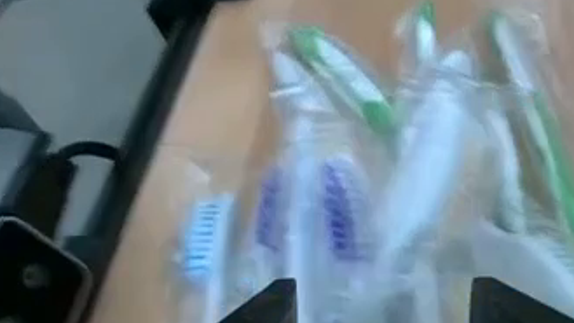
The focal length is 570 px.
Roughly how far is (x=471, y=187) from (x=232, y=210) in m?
0.08

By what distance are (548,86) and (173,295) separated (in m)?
0.15

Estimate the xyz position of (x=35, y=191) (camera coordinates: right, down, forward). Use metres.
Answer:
(-0.086, 0.011, 0.200)

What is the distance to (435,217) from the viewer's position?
166 millimetres

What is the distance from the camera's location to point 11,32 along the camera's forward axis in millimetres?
1907

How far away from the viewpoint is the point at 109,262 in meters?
0.21

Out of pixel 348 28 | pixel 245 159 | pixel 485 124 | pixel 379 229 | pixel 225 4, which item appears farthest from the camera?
pixel 225 4

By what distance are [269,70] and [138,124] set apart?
0.208 ft

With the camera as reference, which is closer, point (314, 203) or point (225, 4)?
point (314, 203)

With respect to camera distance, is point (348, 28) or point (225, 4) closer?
point (348, 28)

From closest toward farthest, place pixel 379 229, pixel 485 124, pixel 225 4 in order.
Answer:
pixel 379 229 < pixel 485 124 < pixel 225 4

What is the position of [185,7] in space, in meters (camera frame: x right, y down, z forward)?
(-0.052, -0.079, 0.303)

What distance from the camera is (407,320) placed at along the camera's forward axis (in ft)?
0.48

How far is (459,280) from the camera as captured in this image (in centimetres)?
15.6

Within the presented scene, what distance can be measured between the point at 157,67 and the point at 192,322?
0.479ft

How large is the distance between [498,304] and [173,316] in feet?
0.42

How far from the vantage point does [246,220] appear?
7.21 inches

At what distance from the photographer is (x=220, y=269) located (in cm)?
17.0

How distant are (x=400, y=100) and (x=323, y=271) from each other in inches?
3.06

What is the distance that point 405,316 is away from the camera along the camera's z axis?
14.9 centimetres

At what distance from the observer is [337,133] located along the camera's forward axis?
19.8 cm

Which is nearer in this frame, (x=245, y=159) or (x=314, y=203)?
(x=314, y=203)

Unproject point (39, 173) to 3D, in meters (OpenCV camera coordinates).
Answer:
(-0.087, 0.005, 0.205)
